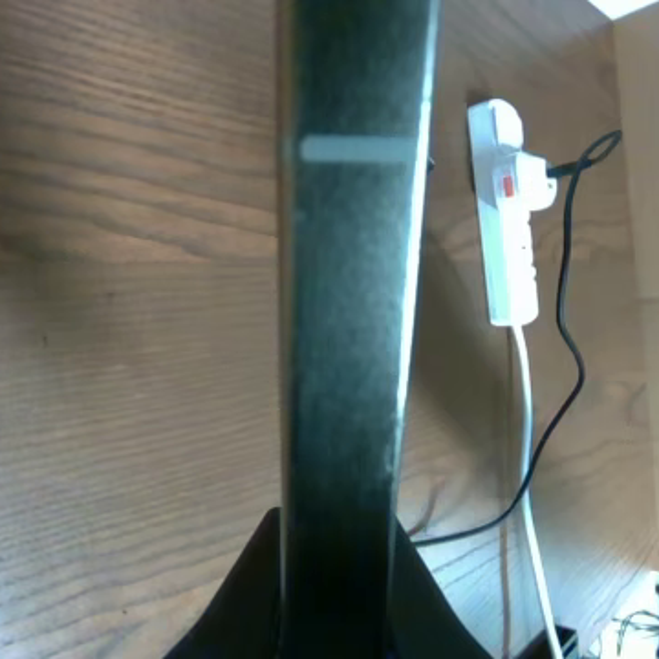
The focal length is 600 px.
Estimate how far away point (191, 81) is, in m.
0.330
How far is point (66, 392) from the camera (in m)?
0.273
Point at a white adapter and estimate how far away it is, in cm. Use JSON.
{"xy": [517, 191], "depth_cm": 49.9}
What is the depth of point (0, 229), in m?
0.255
